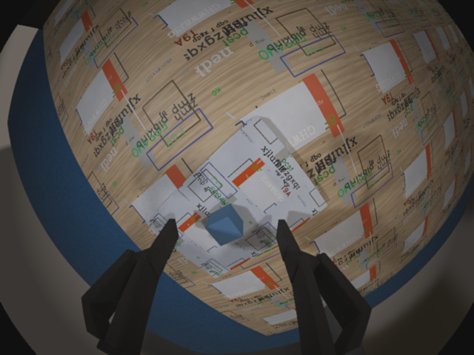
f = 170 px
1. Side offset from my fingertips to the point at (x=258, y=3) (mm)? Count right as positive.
+34
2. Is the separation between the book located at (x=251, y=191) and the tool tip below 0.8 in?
No.
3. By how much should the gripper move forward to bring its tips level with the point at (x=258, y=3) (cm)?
4.9
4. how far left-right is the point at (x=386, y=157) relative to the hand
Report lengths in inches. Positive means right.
+8.4
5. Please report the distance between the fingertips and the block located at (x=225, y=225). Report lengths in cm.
0.7
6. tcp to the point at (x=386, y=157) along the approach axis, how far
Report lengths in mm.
37
